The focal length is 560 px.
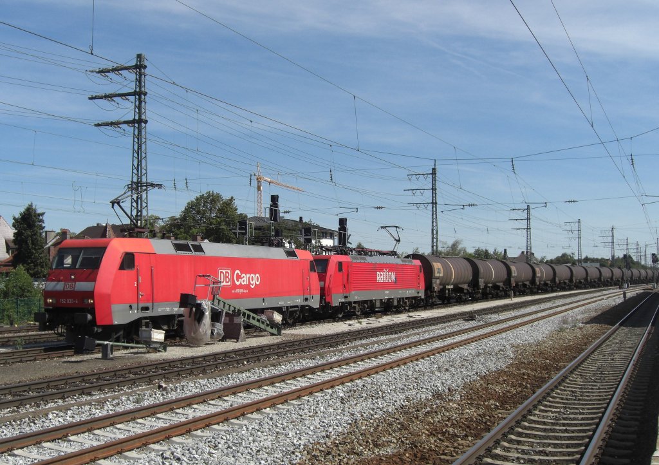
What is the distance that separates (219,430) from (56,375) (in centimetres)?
611

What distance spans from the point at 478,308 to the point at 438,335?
18.2 m

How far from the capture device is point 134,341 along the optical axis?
1719 cm

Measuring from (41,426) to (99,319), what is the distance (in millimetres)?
6996

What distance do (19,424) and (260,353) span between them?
834 cm

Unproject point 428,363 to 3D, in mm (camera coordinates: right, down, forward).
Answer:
(2666, 3534, 15195)

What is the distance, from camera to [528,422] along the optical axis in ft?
31.3

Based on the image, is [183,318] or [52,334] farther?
[52,334]

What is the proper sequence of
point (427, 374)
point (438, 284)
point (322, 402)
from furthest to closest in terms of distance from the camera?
1. point (438, 284)
2. point (427, 374)
3. point (322, 402)

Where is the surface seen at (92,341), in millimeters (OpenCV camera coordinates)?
(-6292, 2894, 14938)

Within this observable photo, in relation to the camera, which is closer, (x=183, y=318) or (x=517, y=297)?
(x=183, y=318)

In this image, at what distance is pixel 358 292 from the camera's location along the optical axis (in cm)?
2919

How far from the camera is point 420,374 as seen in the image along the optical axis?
1367 cm

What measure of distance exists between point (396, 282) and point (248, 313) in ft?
47.8

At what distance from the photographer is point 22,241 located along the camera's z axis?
191 ft

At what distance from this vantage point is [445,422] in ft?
31.6

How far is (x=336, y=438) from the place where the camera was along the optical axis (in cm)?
846

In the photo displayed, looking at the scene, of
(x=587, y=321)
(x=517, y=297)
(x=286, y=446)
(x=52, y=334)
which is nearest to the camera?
(x=286, y=446)

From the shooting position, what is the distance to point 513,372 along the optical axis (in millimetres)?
14344

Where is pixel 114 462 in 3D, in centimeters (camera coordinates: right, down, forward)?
(-275, 294, 720)

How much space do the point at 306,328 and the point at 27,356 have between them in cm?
1190

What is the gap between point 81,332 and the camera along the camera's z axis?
52.4 feet

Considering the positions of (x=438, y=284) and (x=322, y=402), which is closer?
(x=322, y=402)
